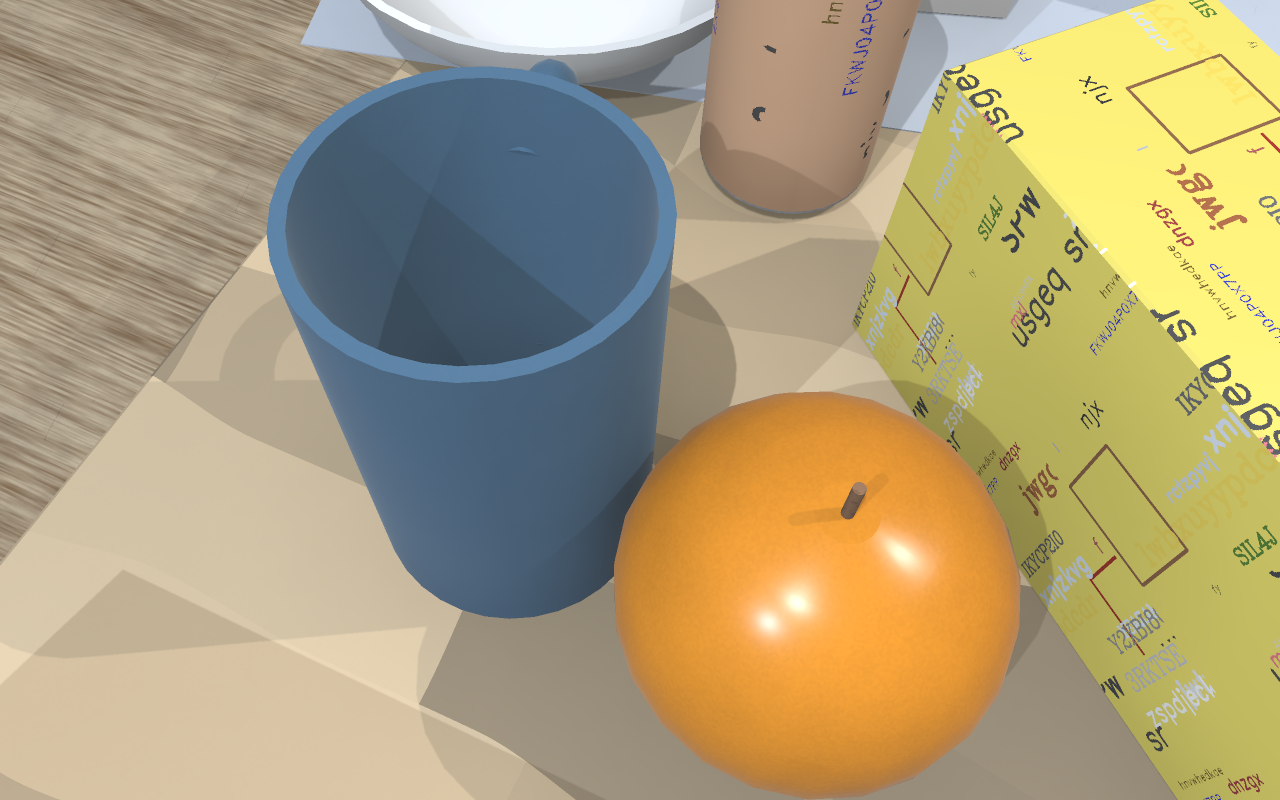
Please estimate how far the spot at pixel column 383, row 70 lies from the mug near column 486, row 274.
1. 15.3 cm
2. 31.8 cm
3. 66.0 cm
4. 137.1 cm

4.

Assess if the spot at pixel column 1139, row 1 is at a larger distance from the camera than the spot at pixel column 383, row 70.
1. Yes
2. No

2.

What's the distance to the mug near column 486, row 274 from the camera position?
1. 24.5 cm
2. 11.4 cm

1.

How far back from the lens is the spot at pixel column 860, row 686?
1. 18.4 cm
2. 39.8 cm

1.

